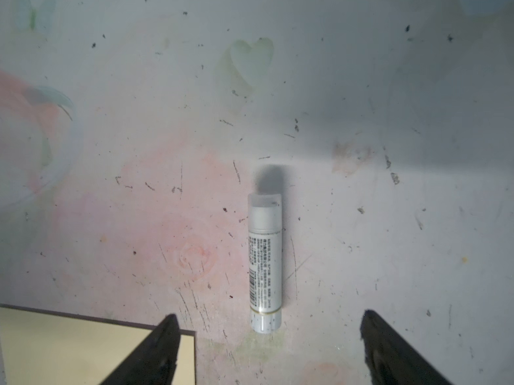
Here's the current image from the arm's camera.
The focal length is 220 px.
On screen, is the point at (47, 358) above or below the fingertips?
below
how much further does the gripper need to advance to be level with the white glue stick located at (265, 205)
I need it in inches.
3
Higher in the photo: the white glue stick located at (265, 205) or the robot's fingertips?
the white glue stick located at (265, 205)
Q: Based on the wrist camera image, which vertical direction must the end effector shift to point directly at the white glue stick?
up
